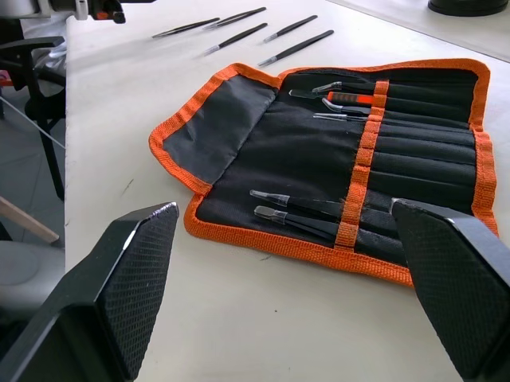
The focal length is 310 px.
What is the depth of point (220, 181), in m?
0.198
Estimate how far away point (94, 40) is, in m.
0.461
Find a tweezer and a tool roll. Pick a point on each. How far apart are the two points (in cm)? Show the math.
Tweezer: pixel (243, 15), depth ~ 44.0 cm
Tool roll: pixel (243, 137), depth ~ 22.7 cm
Gap in the image plane ~ 21.0 cm
Depth gap = 44.0 - 22.7 = 21.3 cm
Straight-line distance = sqrt(gap in the image plane**2 + depth gap**2) = sqrt(21.0**2 + 21.3**2) = 29.9 cm
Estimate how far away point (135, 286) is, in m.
0.069
